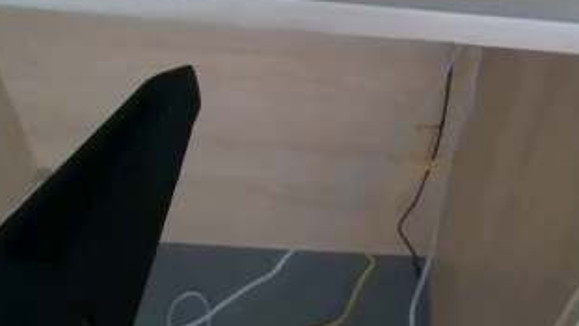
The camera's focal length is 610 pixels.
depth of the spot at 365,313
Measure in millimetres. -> About 1194 millimetres.
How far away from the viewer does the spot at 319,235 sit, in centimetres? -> Approximately 125.8 centimetres.
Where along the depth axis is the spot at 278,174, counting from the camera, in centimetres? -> The spot at 278,174 sits about 112.2 centimetres away.
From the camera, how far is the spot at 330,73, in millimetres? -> Maybe 932 millimetres.
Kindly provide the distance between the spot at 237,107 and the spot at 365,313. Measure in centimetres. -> Close to 48.3 centimetres.
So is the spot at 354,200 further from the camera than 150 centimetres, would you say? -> No
